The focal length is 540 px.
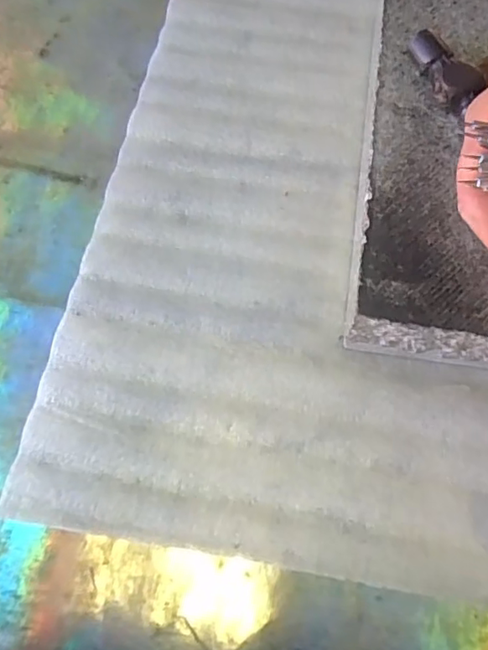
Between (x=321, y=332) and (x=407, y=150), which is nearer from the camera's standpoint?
(x=407, y=150)

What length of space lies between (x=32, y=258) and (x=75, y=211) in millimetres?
38

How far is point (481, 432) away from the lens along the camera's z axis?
0.956 ft

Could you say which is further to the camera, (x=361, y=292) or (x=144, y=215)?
(x=144, y=215)

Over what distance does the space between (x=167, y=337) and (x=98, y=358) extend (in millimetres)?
39

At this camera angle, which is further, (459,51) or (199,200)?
(199,200)

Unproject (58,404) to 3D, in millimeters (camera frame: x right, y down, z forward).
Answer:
(-99, 38, 320)

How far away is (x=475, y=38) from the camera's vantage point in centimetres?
27.2

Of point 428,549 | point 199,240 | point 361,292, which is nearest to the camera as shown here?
point 361,292

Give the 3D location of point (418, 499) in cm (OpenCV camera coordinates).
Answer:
(9.0, 8.5, 29.3)

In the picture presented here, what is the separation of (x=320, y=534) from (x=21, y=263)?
228 mm

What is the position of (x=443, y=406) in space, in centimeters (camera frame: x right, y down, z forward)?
(10.7, 4.1, 29.6)

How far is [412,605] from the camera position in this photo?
28.9 cm

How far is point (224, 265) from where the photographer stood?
0.323 meters

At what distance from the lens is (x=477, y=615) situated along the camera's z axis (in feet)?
0.934

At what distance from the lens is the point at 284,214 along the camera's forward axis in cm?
32.3

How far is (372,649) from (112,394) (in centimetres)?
17.6

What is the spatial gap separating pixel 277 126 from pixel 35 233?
167 millimetres

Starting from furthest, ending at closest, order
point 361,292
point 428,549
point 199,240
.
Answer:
point 199,240 → point 428,549 → point 361,292

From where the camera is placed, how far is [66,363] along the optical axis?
0.323m

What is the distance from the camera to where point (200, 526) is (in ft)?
0.992

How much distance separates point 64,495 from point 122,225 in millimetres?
147

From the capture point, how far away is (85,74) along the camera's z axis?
1.192 ft
